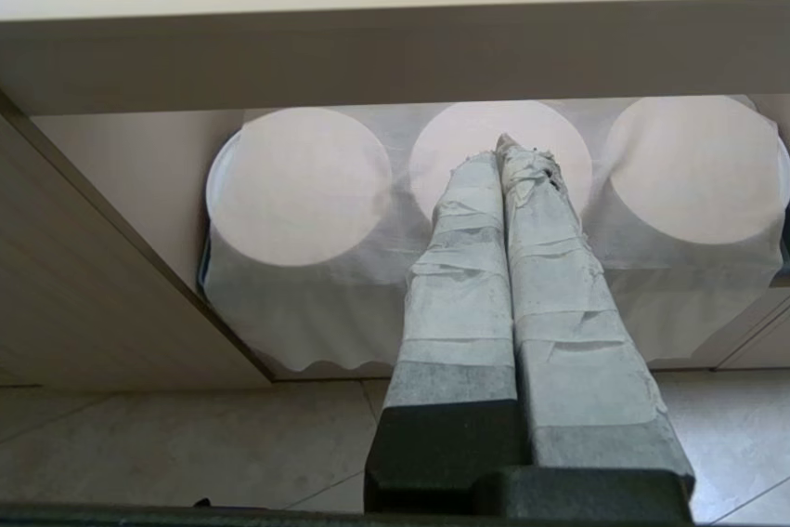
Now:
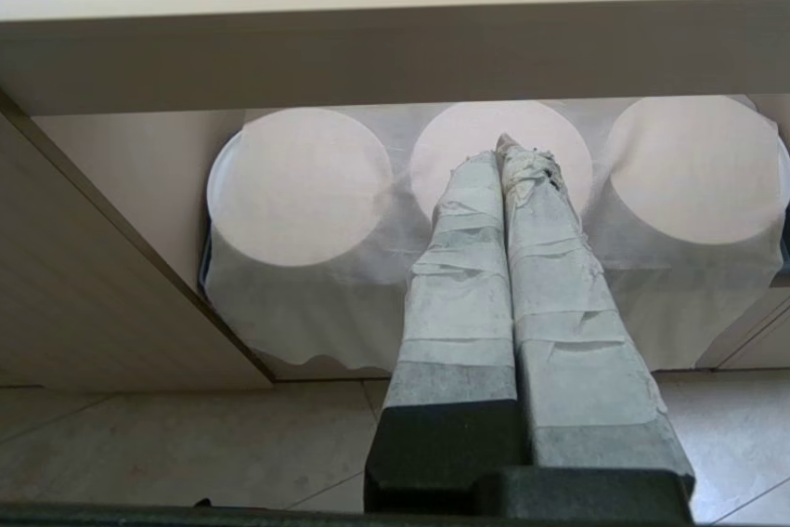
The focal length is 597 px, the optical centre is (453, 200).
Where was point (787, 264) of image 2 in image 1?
[787, 264]
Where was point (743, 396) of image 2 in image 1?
[742, 395]
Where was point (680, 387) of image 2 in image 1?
[680, 386]
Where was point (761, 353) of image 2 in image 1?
[761, 353]
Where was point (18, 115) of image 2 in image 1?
[16, 115]
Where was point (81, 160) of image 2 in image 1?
[80, 160]
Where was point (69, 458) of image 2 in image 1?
[68, 458]
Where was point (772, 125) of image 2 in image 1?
[772, 124]
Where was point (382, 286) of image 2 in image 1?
[382, 286]
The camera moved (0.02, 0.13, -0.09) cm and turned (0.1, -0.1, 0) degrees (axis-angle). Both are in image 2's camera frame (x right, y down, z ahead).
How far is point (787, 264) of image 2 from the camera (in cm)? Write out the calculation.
Same point in image 1: (787, 264)
Lens distortion: small
Corrected for the turn = (787, 264) rotated by (-0.1, 0.1, 0) degrees = (788, 265)
Parallax in x = 788 - 787 = 1 px, too small to triangulate
Depth by eye: about 76.5 cm
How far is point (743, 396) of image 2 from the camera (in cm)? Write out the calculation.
Same point in image 1: (742, 395)
Lens distortion: small
Corrected for the turn = (742, 395) rotated by (-0.1, 0.1, 0) degrees = (743, 396)
Parallax in x = 743 - 743 = 0 px, too small to triangulate
Depth by eye: about 112.4 cm
